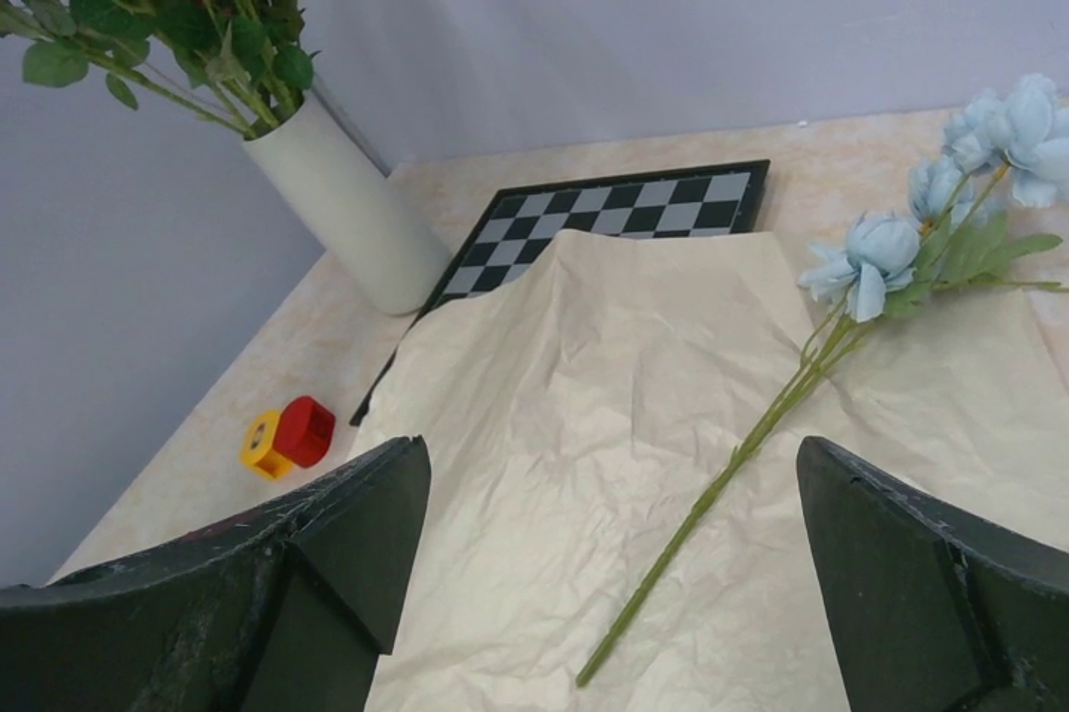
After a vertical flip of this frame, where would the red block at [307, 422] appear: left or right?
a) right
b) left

b)

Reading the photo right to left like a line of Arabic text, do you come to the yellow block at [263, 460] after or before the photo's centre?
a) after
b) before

a)

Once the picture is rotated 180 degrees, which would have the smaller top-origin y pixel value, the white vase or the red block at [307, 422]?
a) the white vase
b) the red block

b)

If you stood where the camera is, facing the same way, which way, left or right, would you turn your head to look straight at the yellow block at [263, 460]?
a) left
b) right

a)

